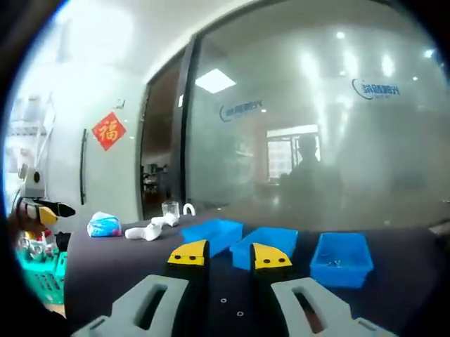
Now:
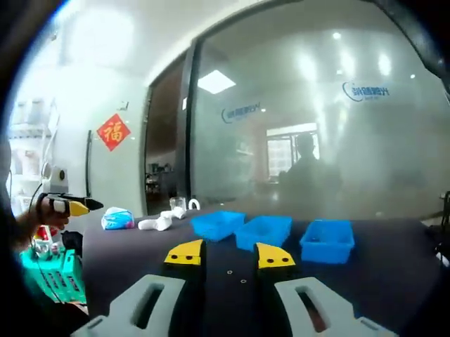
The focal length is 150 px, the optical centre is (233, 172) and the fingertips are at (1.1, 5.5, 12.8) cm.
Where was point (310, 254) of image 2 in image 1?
[321, 276]
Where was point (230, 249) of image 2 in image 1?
[226, 268]
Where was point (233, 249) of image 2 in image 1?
[229, 268]
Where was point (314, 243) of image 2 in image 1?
[328, 266]
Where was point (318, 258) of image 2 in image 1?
[330, 280]
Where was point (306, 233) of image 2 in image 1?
[316, 252]
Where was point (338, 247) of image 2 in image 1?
[354, 270]
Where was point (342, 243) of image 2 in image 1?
[358, 265]
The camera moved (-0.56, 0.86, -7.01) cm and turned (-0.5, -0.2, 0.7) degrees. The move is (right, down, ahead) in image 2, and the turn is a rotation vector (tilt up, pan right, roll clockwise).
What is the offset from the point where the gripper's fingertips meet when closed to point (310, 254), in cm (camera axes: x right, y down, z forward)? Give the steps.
Match in image 1: (321, 276)
Lens distortion: too large to triangulate
Depth by eye ≈ 24.9 cm
Right of the camera ≈ 16.3 cm
Down from the camera ≈ 17.2 cm
From the fingertips = (right, down, depth) - fingertips = (16.3, 17.2, 24.9) - (1.1, 5.5, 12.8) = (15.2, 11.7, 12.1) cm
Between the fingers? no
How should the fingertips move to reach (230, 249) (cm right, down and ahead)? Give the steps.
Match in image 1: (226, 268)
Lens distortion: too large to triangulate
Depth by eye ≈ 35.0 cm
Right of the camera ≈ -0.5 cm
Down from the camera ≈ 19.8 cm
From the fingertips = (right, down, depth) - fingertips = (-0.5, 19.8, 35.0) - (1.1, 5.5, 12.8) = (-1.6, 14.3, 22.2) cm
Between the fingers? no
